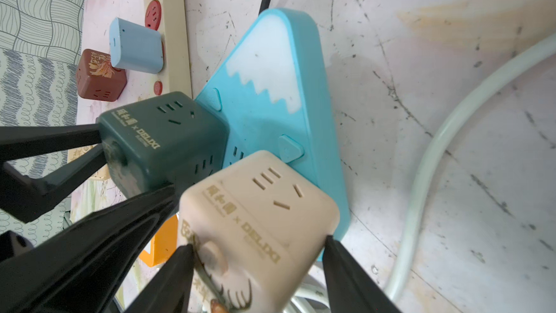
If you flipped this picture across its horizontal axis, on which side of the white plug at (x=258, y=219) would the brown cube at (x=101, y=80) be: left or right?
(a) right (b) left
b

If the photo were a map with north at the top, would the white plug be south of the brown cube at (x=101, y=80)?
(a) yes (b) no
a

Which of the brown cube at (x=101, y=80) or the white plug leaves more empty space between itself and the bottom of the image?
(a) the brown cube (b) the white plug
a

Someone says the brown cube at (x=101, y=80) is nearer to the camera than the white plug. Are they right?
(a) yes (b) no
b

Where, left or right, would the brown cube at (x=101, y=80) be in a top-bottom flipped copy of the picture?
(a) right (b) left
b

